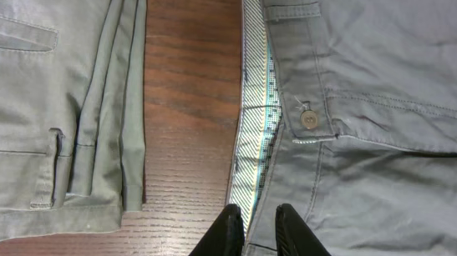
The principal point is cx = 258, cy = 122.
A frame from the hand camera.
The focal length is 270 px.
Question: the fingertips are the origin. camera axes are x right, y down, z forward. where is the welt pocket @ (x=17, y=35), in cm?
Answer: (-15.8, -9.0, 8.0)

